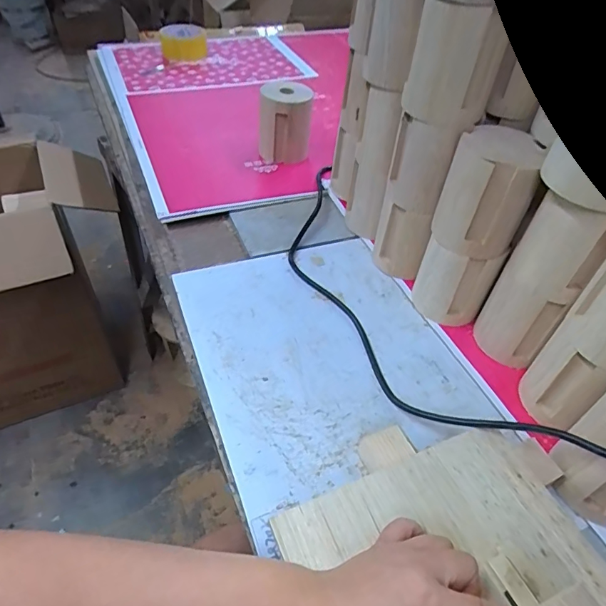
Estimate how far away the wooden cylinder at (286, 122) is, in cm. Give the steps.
Edges: (286, 80), (283, 163)
Actual size ≈ 13.3 cm
Size in pixels = √((286 − 283)² + (163 − 80)²) = 83 px
Focal length ≈ 460 px
Distance from the camera = focal length × actual size / size in pixels = 460 × 13.3 / 83 = 73.7 cm
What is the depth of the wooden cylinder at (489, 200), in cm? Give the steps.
Edges: (512, 128), (469, 258)
Actual size ≈ 13.2 cm
Size in pixels = √((512 − 469)² + (258 − 128)²) = 137 px
Distance from the camera = focal length × actual size / size in pixels = 460 × 13.2 / 137 = 44.3 cm
